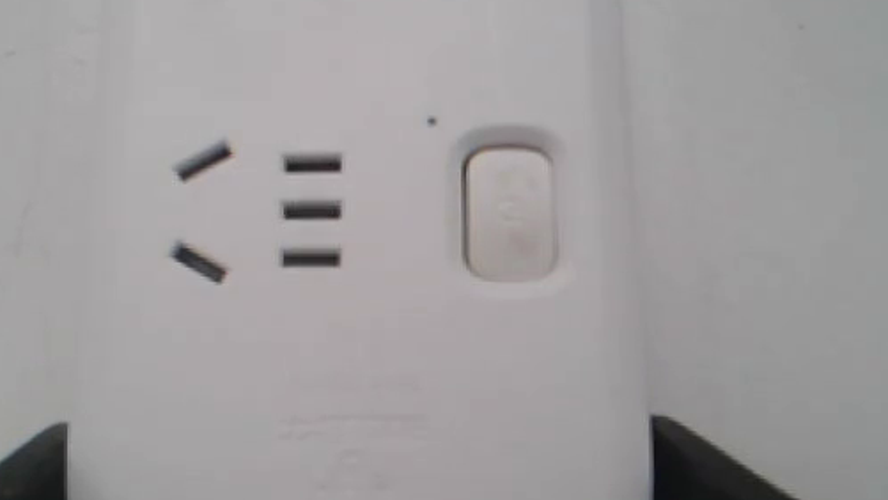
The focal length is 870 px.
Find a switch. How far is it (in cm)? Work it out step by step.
Position in the image: (507, 181)
Endpoints: (508, 147), (512, 280)
Apparent span = √((512 − 508)² + (280 − 147)²) = 133 px
Actual span ≈ 1.7 cm
Depth = focal length × actual span / apparent span = 870 × 1.7 / 133 = 11.1 cm
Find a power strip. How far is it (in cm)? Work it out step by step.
Position in the image: (362, 415)
Endpoints: (93, 267), (630, 267)
Apparent span = 630 − 93 = 537 px
Actual span ≈ 6.8 cm
Depth = focal length × actual span / apparent span = 870 × 6.8 / 537 = 11.0 cm
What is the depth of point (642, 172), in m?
0.139
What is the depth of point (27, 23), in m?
0.152
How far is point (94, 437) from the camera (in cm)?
10.8
